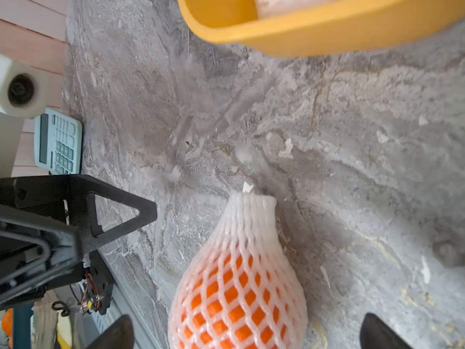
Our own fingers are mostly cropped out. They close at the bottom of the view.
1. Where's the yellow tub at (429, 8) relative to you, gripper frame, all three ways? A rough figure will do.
Head 7 cm to the right, 10 cm up and 5 cm forward.
